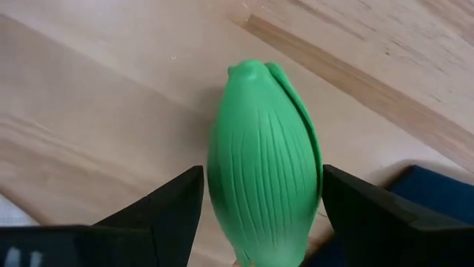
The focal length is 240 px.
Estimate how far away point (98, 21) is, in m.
0.102
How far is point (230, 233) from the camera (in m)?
0.098
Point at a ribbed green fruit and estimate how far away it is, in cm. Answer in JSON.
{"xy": [265, 166], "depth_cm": 8.6}
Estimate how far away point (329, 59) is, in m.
0.108
